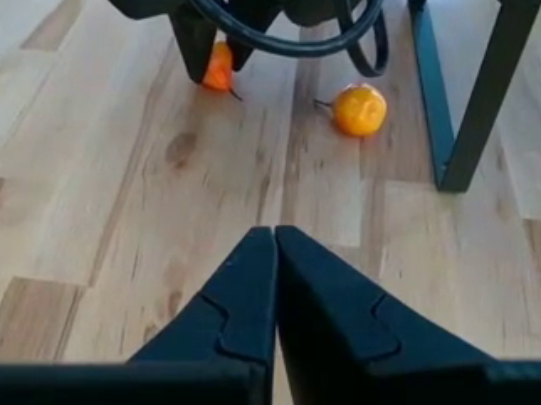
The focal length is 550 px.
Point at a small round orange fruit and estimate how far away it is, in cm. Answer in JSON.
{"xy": [358, 106], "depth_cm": 32.9}
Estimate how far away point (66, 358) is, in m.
0.247
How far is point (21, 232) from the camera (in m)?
0.297
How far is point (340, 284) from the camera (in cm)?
7.7
